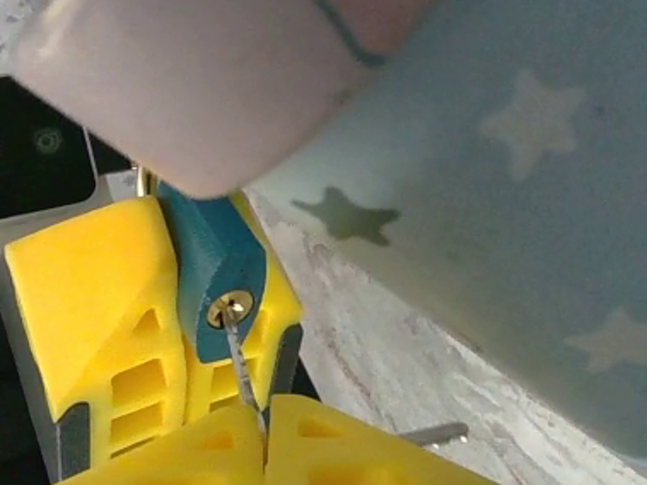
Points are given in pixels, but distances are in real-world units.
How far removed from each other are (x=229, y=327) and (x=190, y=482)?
42 millimetres

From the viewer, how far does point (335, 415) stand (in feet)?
0.28

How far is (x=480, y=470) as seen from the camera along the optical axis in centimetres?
27.6

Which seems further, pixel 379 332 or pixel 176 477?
pixel 379 332

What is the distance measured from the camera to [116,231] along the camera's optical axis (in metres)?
0.11

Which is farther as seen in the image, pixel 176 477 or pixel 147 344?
pixel 147 344

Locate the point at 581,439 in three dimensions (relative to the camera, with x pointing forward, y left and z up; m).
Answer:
(0.217, -0.078, -0.059)

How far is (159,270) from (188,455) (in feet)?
0.14

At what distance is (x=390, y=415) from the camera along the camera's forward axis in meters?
0.35

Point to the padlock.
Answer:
(214, 263)

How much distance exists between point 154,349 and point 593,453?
0.15m

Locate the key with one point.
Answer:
[243,371]

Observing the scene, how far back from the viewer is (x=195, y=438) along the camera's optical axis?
80mm

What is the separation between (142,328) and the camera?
113mm

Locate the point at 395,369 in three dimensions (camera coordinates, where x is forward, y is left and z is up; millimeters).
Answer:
(337, -34, -61)

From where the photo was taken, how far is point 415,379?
31.9cm

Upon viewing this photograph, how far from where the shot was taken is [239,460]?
75 mm

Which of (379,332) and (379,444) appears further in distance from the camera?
(379,332)

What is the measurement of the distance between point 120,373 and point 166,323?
0.041ft
